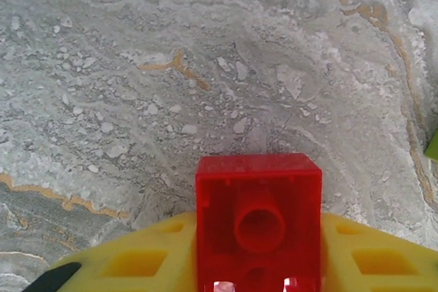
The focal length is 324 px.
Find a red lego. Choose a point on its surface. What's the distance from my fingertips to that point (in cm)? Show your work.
Where the fingertips would meet: at (258, 232), depth ≈ 9.3 cm
Red lego: at (258, 196), depth ≈ 8.1 cm
Ahead = object depth - fingertip depth = 8.1 - 9.3 = -1.2 cm
Right of the fingertips ≈ 0.0 cm
Down from the fingertips ≈ -1.3 cm
Straight-line distance = √(ahead² + right² + down²) = √((-1.2)² + 0.0² + (-1.3)²) = 1.8 cm
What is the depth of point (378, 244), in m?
0.070
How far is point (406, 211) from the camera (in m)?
0.111
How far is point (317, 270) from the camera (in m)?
0.084
